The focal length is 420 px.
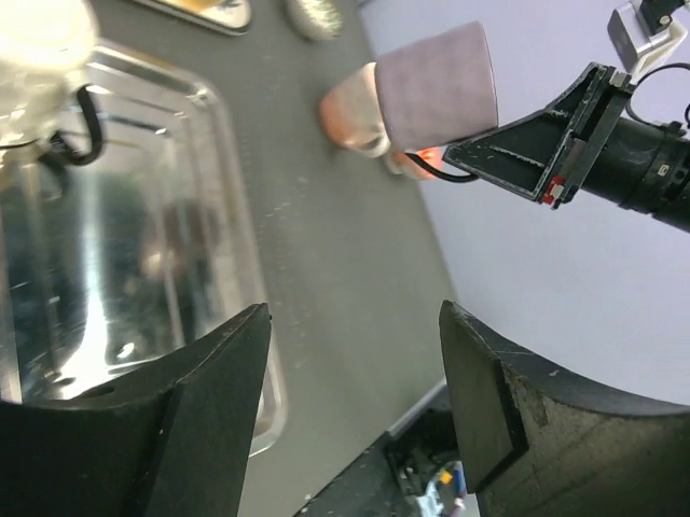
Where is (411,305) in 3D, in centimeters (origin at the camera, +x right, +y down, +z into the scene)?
(8.9, 6.8, 61.9)

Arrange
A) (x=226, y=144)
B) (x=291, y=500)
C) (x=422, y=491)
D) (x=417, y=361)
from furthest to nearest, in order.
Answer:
(x=417, y=361) → (x=422, y=491) → (x=226, y=144) → (x=291, y=500)

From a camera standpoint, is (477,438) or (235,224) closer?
(477,438)

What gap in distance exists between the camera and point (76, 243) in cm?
28.6

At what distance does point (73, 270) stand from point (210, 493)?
0.817 feet

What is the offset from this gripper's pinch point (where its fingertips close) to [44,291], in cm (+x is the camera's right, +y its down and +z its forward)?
(-19.4, 0.1, 11.4)

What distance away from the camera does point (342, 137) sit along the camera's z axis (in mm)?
567

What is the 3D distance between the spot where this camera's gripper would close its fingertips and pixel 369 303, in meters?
0.391

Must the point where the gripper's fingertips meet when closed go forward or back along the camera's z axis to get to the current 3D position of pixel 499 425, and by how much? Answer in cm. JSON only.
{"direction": "back", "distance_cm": 6.4}

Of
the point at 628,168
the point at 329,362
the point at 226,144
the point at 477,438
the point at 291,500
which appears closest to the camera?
the point at 477,438

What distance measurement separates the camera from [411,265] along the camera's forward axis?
0.656 m

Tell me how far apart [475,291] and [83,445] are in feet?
2.611

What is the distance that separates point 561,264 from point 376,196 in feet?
1.122

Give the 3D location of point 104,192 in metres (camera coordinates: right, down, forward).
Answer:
(-0.184, -0.050, 0.311)

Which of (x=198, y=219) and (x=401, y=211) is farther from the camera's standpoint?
(x=401, y=211)

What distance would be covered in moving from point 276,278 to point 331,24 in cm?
40.6

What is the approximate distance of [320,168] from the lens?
541 mm

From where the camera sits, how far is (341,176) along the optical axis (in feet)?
1.880

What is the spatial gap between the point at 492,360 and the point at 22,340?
0.905 ft

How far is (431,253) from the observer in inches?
28.71

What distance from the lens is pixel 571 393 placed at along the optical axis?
7.0 cm

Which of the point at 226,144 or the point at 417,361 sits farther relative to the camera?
the point at 417,361

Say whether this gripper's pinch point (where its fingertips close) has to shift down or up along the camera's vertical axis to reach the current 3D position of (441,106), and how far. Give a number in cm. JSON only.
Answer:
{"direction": "up", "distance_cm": 13.4}

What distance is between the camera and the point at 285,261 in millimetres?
441

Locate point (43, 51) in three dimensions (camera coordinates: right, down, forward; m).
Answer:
(-0.162, -0.110, 0.221)

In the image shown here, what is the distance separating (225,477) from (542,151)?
0.298 metres

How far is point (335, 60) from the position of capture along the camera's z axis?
0.660 m
